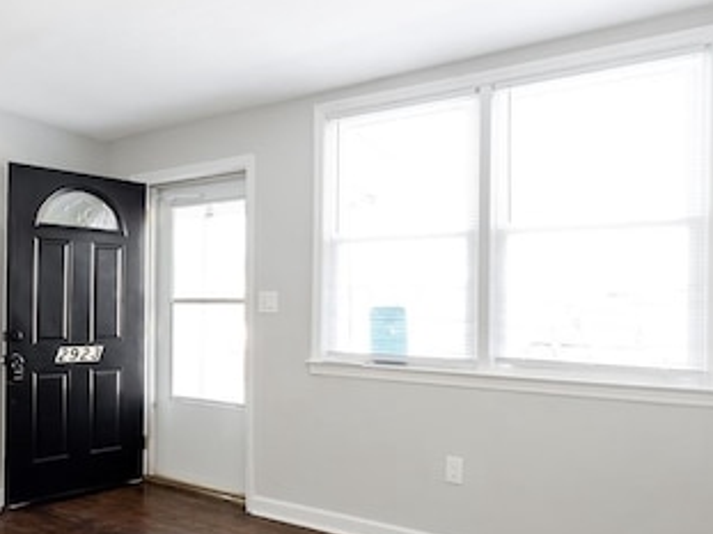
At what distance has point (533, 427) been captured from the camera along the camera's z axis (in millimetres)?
2877

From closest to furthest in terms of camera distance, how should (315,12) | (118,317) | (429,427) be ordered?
1. (315,12)
2. (429,427)
3. (118,317)

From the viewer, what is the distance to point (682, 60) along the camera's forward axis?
9.23 ft

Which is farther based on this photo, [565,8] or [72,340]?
[72,340]

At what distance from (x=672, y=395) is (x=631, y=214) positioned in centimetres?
77

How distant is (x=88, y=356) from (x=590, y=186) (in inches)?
118

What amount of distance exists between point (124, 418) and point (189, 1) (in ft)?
8.89

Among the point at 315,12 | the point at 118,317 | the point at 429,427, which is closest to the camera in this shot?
the point at 315,12

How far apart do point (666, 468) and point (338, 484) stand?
1536 mm

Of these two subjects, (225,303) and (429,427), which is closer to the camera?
(429,427)

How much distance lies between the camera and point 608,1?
2.67m

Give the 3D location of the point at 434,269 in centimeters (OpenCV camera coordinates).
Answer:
(36, 3, 319)

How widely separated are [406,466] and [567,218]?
1.42m

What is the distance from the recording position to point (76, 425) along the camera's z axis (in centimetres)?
353

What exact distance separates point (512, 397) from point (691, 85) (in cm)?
148

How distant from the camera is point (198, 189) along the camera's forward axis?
4042 mm

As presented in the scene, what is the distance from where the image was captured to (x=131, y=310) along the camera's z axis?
155 inches

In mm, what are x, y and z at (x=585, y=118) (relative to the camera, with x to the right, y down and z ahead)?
(973, -644, 2954)

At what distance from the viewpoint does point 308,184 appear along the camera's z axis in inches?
138

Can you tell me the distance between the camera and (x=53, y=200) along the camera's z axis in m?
3.57

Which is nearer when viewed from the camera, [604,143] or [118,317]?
[604,143]

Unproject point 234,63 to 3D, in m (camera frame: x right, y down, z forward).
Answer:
(-0.64, -1.02, 3.04)

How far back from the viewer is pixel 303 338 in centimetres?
346
